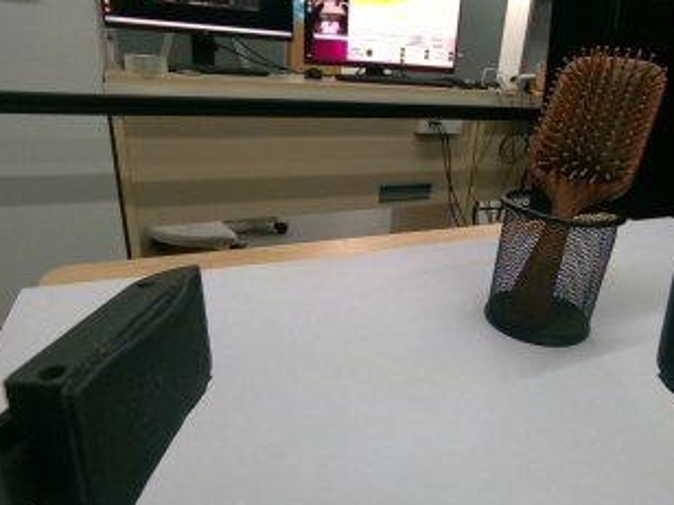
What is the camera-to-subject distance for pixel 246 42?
2051mm

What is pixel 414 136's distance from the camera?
1583 millimetres

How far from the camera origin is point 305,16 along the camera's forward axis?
5.397ft

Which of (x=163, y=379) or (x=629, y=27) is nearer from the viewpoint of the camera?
(x=163, y=379)

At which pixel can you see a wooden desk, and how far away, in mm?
[276, 156], 1457 mm

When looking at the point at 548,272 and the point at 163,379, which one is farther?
the point at 548,272

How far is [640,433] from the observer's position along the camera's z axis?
0.821 feet

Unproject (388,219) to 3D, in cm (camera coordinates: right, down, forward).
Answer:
(27.9, -17.4, 251.4)

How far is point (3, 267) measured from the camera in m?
1.269

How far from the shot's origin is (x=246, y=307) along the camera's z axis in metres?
0.379

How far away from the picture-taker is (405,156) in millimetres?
1603

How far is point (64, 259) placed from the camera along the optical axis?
51.84 inches

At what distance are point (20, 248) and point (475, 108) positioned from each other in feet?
4.135

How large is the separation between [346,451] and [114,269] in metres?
0.346

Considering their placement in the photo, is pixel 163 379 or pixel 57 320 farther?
pixel 57 320

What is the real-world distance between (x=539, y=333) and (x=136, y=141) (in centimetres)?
123.8

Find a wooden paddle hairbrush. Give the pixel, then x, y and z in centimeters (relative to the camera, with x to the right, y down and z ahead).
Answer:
(594, 127), at (19.6, -9.5, 34.4)

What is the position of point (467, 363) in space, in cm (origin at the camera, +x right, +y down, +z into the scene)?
(8.8, 7.5, 31.2)

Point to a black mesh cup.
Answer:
(552, 269)

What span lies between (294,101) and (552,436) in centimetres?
101.3
